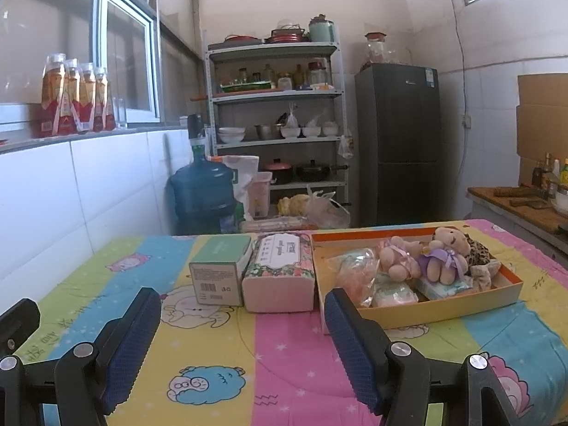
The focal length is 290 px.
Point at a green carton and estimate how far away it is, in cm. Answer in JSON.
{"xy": [219, 273], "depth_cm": 35.1}
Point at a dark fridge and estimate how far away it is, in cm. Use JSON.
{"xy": [398, 141], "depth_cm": 175.3}
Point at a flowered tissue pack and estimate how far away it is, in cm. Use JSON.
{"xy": [280, 270], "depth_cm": 33.0}
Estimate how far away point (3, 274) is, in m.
0.321
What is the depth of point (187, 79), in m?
1.990
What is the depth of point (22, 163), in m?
0.380
